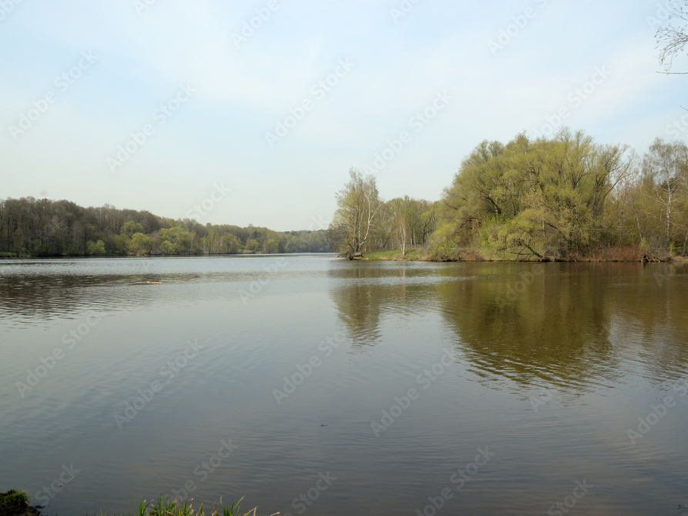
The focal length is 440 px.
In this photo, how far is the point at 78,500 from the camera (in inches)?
180

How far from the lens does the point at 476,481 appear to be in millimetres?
4817

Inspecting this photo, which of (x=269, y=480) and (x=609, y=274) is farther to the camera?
(x=609, y=274)

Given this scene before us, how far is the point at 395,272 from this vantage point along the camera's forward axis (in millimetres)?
41485

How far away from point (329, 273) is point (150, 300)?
2163 cm

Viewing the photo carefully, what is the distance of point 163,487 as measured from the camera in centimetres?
483

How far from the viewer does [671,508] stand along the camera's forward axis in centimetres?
423

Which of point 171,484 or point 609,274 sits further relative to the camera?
point 609,274

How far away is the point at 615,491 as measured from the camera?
4552 mm

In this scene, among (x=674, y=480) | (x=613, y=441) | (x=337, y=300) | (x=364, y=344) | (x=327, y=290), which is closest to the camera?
(x=674, y=480)

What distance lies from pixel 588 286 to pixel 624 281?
15.8 ft

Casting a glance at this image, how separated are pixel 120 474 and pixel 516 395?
6.08 metres

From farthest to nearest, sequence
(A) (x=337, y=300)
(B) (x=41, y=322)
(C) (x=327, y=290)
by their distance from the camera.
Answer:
(C) (x=327, y=290), (A) (x=337, y=300), (B) (x=41, y=322)

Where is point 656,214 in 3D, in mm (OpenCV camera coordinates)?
(34569, -4817, 47515)

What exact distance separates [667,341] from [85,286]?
30.5 m

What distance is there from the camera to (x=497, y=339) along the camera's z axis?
11.8 meters

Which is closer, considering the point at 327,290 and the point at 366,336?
the point at 366,336

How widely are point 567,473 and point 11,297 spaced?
26.0 m

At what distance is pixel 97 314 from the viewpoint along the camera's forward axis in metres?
17.4

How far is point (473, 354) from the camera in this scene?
1036cm

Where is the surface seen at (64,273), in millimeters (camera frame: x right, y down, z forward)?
(-27077, 1463, 43111)

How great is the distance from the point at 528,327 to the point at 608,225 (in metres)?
46.0

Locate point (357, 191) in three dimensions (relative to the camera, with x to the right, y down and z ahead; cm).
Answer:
(213, -1062, 6959)
